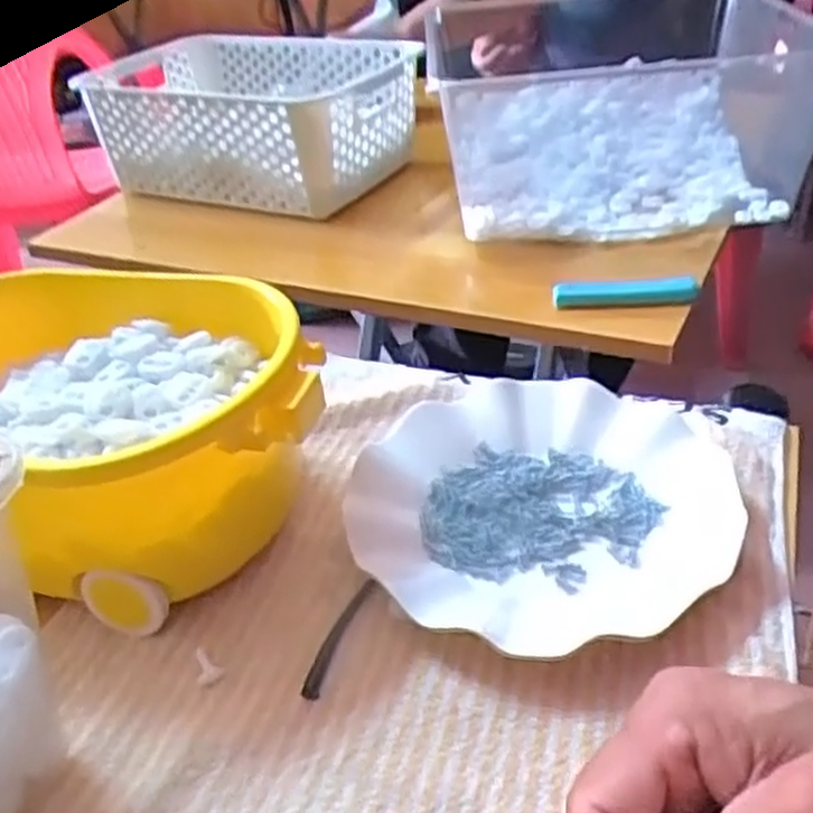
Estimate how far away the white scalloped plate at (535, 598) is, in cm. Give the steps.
Opposite edges: (342, 514), (748, 514)
True size ≈ 20.4 cm
Apparent size = 748 - 342 = 406 px
Focal length ≈ 860 px
Depth = focal length * true size / apparent size = 860 * 20.4 / 406 = 43.2 cm
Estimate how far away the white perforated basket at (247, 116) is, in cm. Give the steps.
Opposite edges: (71, 84), (414, 91)
True size ≈ 33.8 cm
Apparent size = sqrt((414 - 71)^2 + (91 - 84)^2) = 343 px
Depth = focal length * true size / apparent size = 860 * 33.8 / 343 = 84.7 cm
